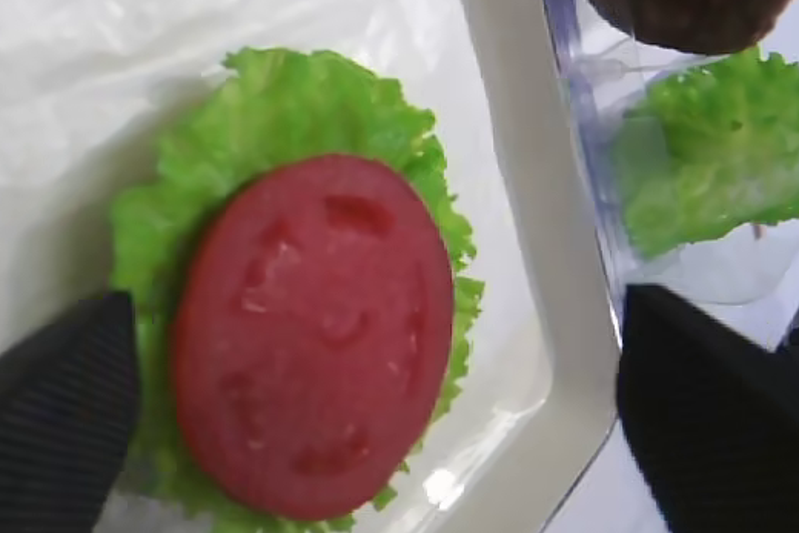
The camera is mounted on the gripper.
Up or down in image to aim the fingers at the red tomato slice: down
